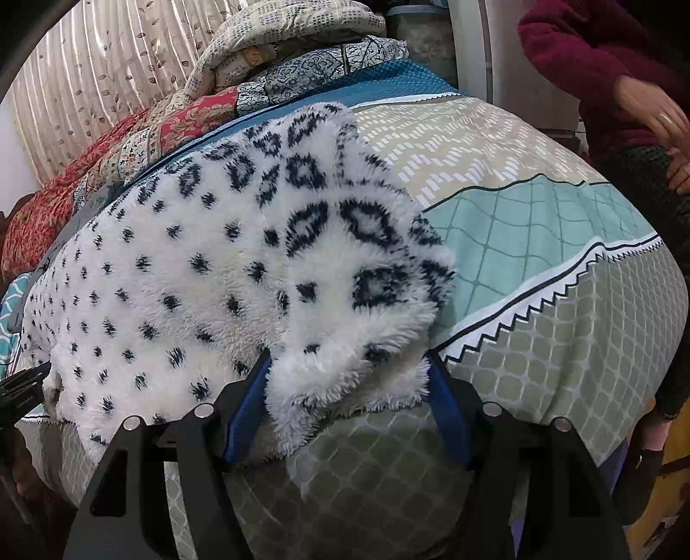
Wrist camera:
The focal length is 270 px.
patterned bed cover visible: True
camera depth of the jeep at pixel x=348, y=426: Not in frame
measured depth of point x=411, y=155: 20.2 cm
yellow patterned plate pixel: Yellow patterned plate not visible
